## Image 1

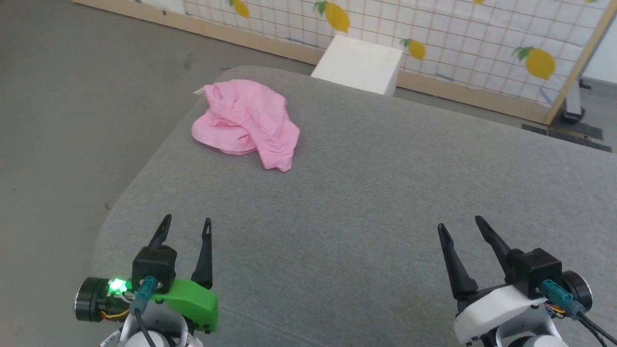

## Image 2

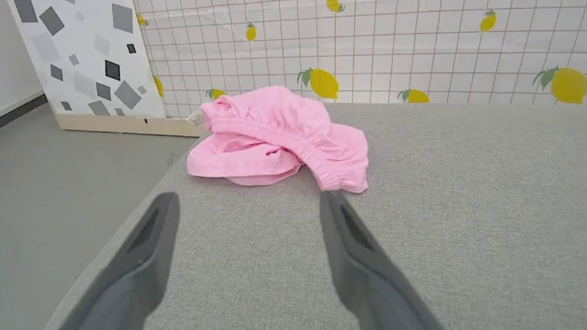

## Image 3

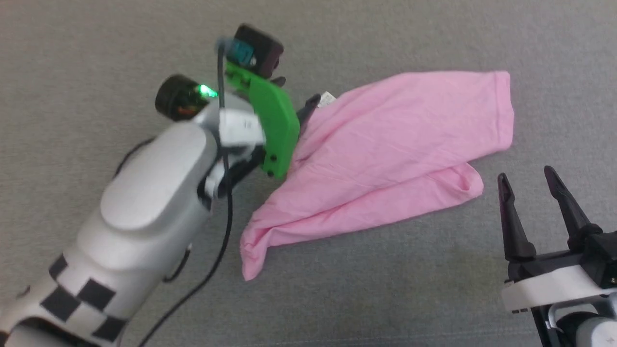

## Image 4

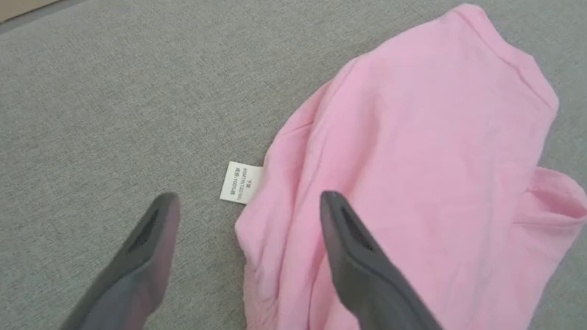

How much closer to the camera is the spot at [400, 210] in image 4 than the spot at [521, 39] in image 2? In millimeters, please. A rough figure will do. 730
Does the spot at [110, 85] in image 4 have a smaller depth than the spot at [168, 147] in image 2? Yes.
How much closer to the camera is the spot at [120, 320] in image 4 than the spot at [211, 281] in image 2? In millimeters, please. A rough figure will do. 238
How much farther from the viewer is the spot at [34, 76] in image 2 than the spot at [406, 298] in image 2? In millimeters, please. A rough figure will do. 1643
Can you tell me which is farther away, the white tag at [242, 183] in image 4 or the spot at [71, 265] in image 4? white tag at [242, 183] in image 4
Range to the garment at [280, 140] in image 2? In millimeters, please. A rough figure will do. 409
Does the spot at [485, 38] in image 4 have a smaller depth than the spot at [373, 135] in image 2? Yes.
